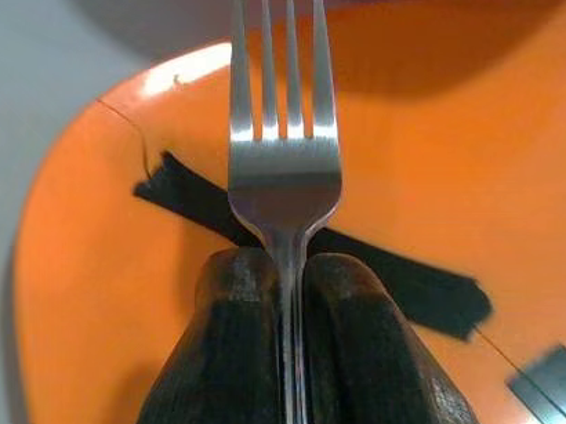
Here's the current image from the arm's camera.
Tell me which of pixel (525, 159) and the silver fork at (282, 153) sits nearer to the lens.
Answer:
silver fork at (282, 153)
I'm trying to figure out if pixel (33, 26) or pixel (90, 278) is closer to the camera. Which?
Answer:
pixel (90, 278)
What is the distance between pixel (31, 112) and the silver fork at (282, 153), measured point to point in cm?
Answer:
9.5
